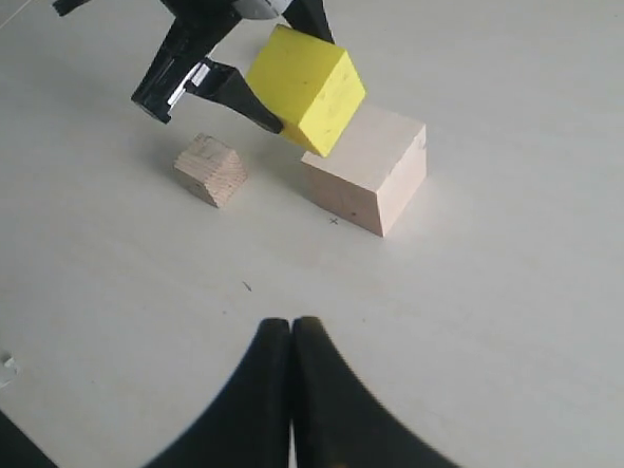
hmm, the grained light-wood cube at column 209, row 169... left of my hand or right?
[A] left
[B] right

[A] left

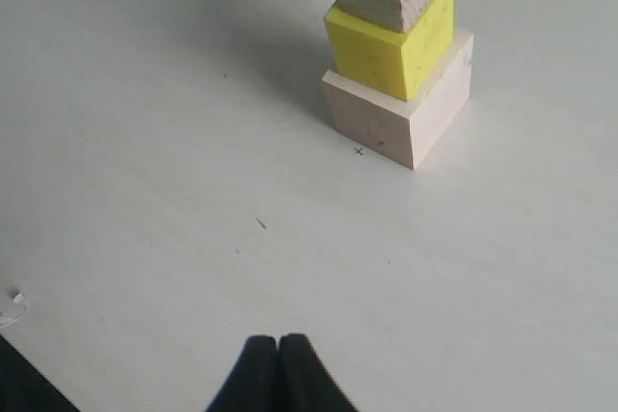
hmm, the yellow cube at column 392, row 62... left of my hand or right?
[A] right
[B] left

[A] right

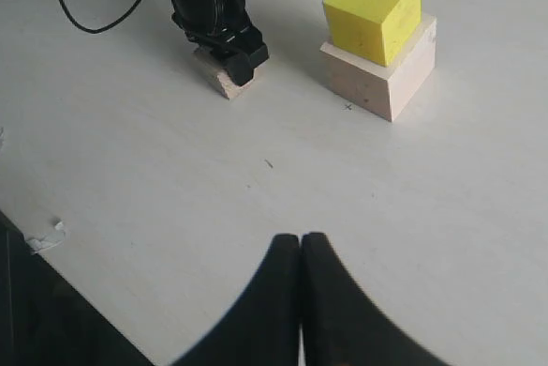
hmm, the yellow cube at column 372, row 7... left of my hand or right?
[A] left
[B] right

[B] right

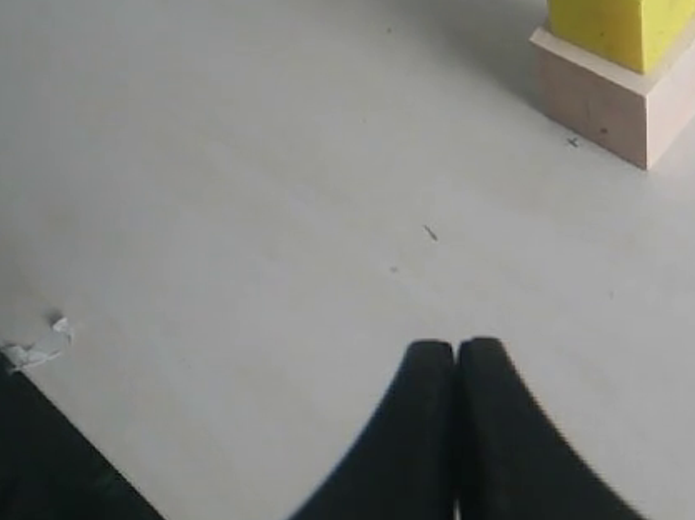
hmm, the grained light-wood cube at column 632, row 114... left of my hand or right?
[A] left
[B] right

[B] right

